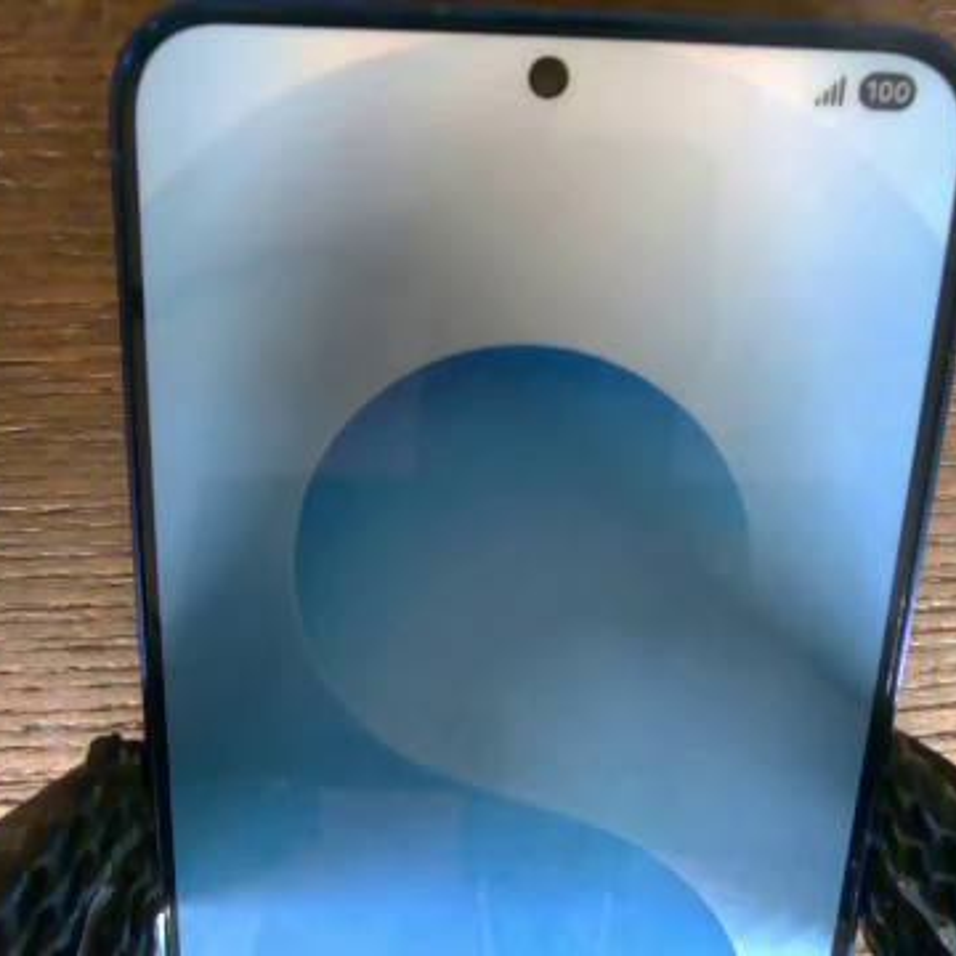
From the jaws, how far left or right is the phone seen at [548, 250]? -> Maybe 0.4 centimeters right.
